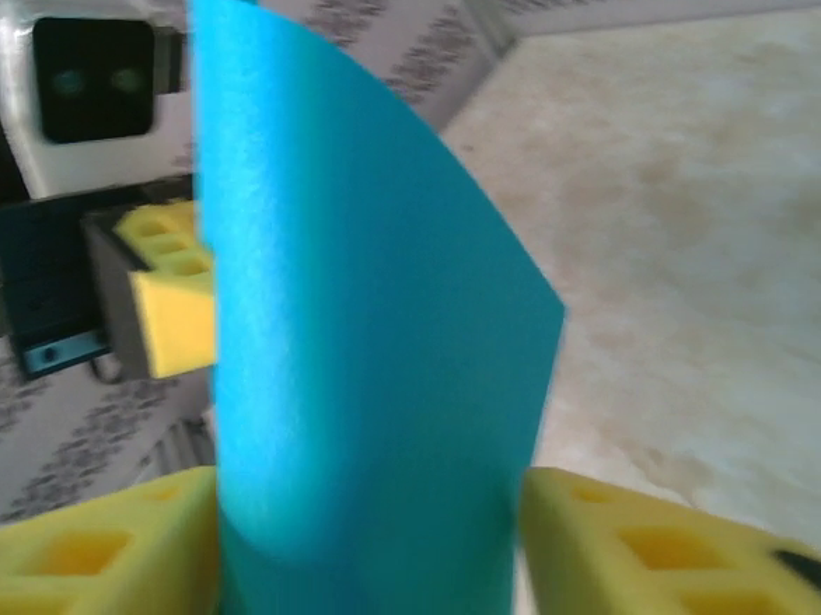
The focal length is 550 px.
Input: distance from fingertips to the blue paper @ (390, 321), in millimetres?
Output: ~38 millimetres.
